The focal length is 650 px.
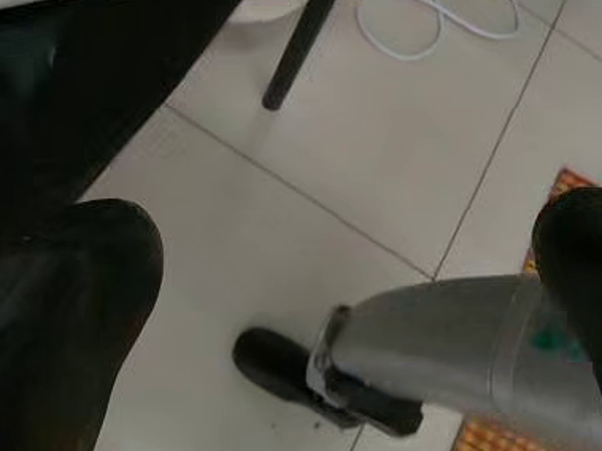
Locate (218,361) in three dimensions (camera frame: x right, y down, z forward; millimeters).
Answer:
(-93, 151, 733)

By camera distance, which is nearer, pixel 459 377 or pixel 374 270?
pixel 459 377

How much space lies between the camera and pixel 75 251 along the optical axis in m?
0.073

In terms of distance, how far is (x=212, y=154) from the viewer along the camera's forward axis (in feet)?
2.636

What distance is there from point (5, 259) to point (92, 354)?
15mm

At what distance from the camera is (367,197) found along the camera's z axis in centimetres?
85.1

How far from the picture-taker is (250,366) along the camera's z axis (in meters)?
0.731

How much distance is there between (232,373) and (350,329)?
0.260m

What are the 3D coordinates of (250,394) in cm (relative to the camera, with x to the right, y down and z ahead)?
(-5.7, 18.9, 73.5)

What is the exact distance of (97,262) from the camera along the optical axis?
0.247 ft

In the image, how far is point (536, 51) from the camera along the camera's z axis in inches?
40.24

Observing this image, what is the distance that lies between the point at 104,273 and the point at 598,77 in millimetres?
1089

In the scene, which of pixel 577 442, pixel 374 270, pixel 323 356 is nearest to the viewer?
pixel 577 442

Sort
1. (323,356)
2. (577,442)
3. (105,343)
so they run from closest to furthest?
(105,343), (577,442), (323,356)

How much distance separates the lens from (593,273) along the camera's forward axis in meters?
0.088

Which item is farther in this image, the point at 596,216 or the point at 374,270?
the point at 374,270

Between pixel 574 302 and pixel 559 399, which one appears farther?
pixel 559 399

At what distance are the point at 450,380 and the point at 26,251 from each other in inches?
13.46

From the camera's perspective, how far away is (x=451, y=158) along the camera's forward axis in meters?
0.906

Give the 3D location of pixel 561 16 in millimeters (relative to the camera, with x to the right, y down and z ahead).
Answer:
(431, -346, 1050)

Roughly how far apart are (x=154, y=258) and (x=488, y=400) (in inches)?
11.82

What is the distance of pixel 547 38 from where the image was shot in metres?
1.025

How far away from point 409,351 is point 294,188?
0.431 metres
